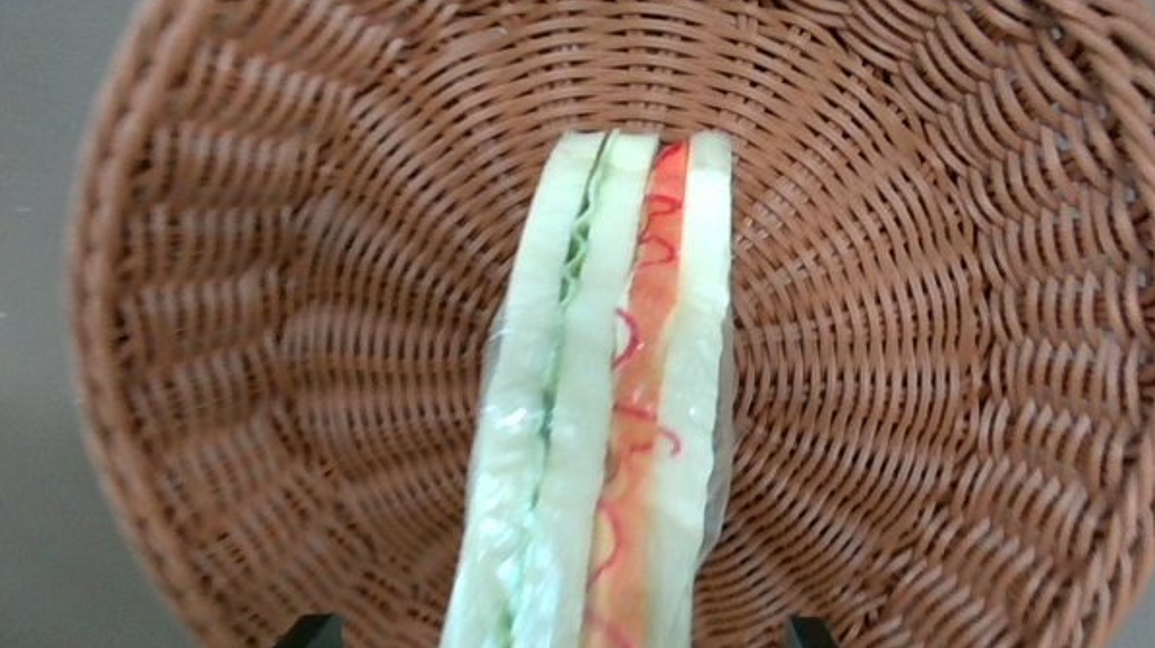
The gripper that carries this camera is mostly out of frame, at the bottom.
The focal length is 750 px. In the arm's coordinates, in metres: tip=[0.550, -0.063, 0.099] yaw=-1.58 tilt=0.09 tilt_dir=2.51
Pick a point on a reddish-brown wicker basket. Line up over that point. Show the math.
Reddish-brown wicker basket: at (977, 256)
Where the gripper would land: (568, 627)
Offset right in the image ~ 0.114 m
Offset up in the image ~ 0.073 m
Image right, in the arm's axes = (cos(yaw), sin(yaw)) = (cos(-1.58), sin(-1.58)) = (-0.009, -1.000)
Image up, in the arm's axes = (-sin(yaw), cos(yaw)) = (1.000, -0.009)
Move = offset right * image right + offset up * image up = 0.114 * (-0.009, -1.000) + 0.073 * (1.000, -0.009) = (0.072, -0.115) m
Goal = tip + move = (0.550, -0.063) + (0.072, -0.115) = (0.622, -0.178) m
Distance to move = sqrt(0.072**2 + (-0.115)**2) = 0.136 m
Lined up before the move (within 0.02 m)? 0.136 >= 0.02, so no
